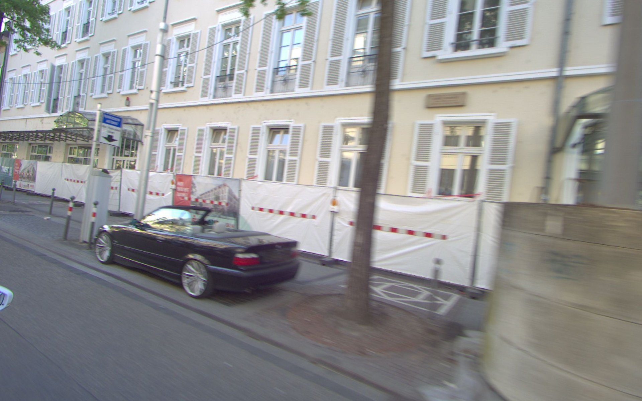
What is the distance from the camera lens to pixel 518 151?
7460 millimetres

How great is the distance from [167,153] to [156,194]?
8.12ft

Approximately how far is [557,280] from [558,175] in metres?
5.37

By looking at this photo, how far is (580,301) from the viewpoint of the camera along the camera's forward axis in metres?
2.63

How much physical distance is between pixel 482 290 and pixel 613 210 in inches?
169

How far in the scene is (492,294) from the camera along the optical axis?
733 centimetres

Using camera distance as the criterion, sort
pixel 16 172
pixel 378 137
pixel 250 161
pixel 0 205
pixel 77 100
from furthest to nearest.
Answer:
pixel 16 172 > pixel 77 100 > pixel 0 205 > pixel 250 161 > pixel 378 137

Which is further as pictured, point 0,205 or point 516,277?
point 0,205

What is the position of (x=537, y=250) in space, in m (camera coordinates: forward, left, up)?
(2.97, -1.93, -0.35)

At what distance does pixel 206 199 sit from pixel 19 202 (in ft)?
35.5

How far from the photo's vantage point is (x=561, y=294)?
2751 millimetres

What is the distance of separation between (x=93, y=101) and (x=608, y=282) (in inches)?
869

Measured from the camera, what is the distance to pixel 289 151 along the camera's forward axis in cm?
1072

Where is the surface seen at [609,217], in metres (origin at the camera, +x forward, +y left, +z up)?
(2.54, -2.21, -0.06)

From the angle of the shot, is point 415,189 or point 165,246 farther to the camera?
point 415,189

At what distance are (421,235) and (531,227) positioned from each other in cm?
452

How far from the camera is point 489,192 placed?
25.1 ft

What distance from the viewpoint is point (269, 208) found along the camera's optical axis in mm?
9934

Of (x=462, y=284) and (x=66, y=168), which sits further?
(x=66, y=168)

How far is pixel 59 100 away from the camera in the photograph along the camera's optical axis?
801 inches

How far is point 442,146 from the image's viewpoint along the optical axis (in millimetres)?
8456

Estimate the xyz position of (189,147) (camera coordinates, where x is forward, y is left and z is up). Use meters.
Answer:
(13.40, 5.38, 2.41)

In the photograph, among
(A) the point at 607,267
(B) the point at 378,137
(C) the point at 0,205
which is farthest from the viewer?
(C) the point at 0,205
